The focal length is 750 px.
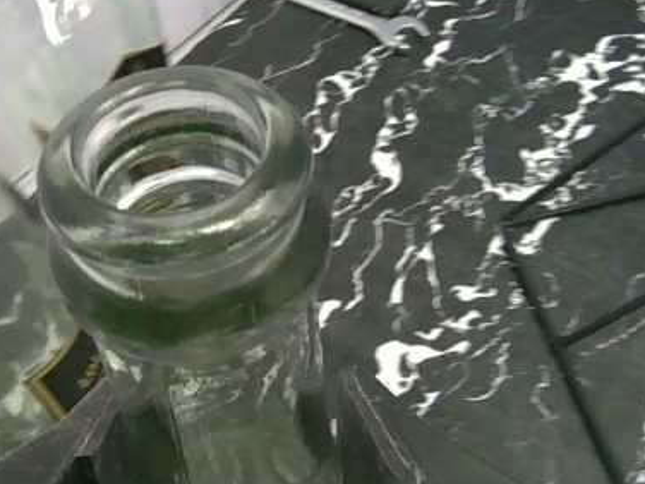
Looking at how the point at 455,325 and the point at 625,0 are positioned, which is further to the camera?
the point at 625,0

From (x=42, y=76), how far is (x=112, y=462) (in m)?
0.220

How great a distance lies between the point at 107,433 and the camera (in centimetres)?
10.6

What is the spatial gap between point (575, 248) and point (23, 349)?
311mm

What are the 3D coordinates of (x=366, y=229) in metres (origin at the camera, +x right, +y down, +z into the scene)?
(0.025, -0.007, 0.453)

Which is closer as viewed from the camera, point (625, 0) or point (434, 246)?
point (434, 246)

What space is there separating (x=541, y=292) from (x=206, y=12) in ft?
1.068

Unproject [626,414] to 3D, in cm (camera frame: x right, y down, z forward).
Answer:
(15.3, 8.8, 38.5)

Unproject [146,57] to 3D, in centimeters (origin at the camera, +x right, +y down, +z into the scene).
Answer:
(-7.4, -7.7, 31.2)

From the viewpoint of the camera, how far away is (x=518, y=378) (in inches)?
15.63

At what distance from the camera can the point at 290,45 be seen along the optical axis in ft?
1.791

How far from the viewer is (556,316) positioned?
417 millimetres

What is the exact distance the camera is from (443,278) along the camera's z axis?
17.00 inches

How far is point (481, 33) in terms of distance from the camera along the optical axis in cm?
54.7

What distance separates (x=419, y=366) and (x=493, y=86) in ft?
0.706

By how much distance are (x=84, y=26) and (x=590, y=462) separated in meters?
0.306

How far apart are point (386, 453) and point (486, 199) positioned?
37.8 centimetres

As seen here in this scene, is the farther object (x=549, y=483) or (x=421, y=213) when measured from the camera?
(x=421, y=213)

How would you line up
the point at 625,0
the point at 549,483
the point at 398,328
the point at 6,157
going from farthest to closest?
the point at 625,0 → the point at 6,157 → the point at 398,328 → the point at 549,483

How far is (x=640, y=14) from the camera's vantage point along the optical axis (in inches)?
21.82

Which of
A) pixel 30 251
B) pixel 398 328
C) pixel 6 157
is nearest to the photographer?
pixel 30 251

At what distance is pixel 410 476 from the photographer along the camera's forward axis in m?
0.090

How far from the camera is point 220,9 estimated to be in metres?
0.573
